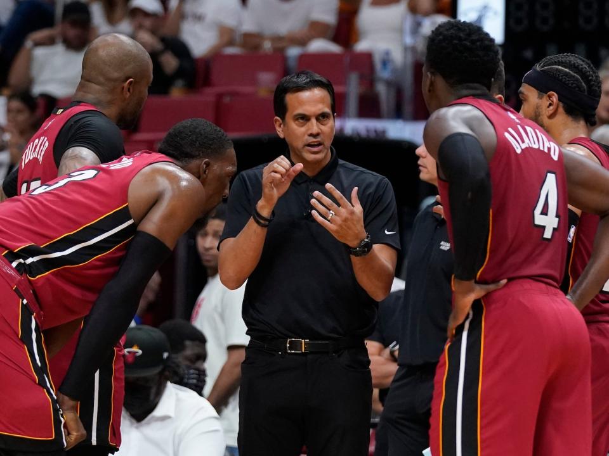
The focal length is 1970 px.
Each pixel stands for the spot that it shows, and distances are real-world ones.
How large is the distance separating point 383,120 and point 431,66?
9864mm

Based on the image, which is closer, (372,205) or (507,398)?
(507,398)

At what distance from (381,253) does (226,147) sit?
83 cm

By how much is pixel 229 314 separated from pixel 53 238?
190 inches

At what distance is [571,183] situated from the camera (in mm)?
7102

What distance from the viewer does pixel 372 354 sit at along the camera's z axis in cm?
1056

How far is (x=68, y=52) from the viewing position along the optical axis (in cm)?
2148

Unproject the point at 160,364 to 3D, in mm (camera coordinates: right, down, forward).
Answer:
(-715, 680, 9797)

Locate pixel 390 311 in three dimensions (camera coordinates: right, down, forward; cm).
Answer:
(46, 45, 1051)

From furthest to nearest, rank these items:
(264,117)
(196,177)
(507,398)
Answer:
(264,117), (196,177), (507,398)

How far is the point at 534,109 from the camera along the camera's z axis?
801 centimetres

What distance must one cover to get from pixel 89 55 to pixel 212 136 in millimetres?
1360

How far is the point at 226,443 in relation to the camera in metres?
11.2

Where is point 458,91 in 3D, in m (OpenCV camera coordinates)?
(0.55, -0.49, 7.02)

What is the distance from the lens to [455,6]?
54.6 ft

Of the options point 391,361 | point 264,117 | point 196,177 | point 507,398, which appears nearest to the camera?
point 507,398

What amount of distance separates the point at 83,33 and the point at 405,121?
5.68 m

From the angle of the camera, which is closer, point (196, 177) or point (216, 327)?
point (196, 177)

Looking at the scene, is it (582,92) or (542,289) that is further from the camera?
(582,92)

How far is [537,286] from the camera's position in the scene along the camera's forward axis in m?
6.59

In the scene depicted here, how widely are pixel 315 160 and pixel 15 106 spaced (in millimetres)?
10607

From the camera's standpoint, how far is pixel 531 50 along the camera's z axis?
618 inches

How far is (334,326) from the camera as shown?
7953 mm
